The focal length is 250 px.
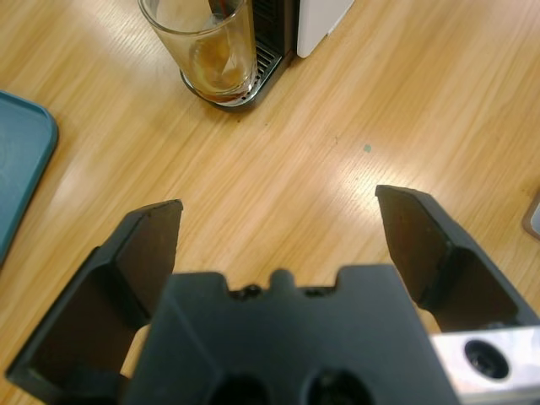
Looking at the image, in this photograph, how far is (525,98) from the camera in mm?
256

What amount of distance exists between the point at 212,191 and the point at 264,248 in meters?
0.078

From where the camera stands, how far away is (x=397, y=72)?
0.858 feet

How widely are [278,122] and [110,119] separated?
0.177 m

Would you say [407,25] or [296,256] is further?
[407,25]

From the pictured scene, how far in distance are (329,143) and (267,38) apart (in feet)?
0.366

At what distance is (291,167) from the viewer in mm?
254

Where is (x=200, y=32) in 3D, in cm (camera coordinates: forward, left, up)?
(15.3, 4.6, 11.5)

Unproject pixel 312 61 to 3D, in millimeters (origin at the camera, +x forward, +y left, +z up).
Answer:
(264, -39, 166)

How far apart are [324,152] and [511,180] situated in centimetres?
19.1

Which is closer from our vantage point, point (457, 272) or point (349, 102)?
point (457, 272)

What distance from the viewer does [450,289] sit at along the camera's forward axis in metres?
0.077

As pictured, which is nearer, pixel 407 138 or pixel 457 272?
pixel 457 272

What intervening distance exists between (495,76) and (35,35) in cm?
51.3

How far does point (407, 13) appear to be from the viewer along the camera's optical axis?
0.268m

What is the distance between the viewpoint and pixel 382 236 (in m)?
0.246

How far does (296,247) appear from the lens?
24.6 centimetres

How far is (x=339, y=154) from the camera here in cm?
25.4

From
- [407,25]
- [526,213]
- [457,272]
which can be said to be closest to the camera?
[457,272]

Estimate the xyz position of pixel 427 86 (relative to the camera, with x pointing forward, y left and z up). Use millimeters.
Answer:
(259, -158, 138)

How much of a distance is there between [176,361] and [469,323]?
76 mm

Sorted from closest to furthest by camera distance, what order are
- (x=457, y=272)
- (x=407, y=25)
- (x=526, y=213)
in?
(x=457, y=272) < (x=526, y=213) < (x=407, y=25)

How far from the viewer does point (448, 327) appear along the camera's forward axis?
0.255ft
